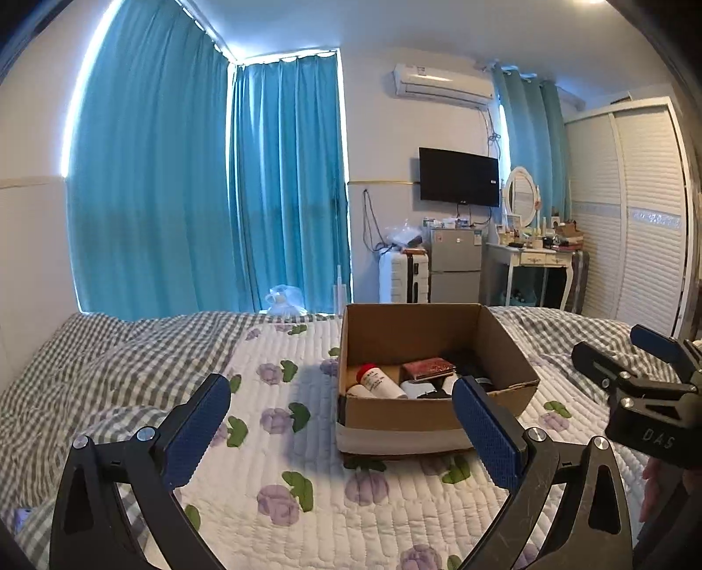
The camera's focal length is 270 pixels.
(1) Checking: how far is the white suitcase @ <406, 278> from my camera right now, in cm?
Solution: 175.2
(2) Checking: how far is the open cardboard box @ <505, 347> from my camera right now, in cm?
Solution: 30.7
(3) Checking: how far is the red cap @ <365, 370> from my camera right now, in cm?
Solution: 36.7
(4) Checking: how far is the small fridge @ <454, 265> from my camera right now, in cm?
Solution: 175.9
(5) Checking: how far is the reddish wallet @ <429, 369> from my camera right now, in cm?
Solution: 36.7
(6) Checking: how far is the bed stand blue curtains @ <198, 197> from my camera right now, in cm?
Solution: 142.4
